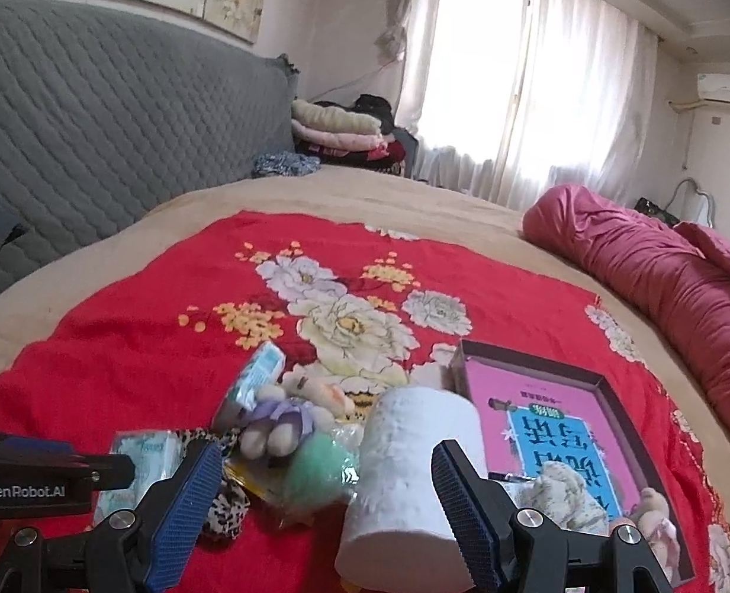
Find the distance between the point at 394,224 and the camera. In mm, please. 937 millimeters
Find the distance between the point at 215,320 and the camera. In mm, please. 389 millimeters
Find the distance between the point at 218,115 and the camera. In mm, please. 1068 millimeters
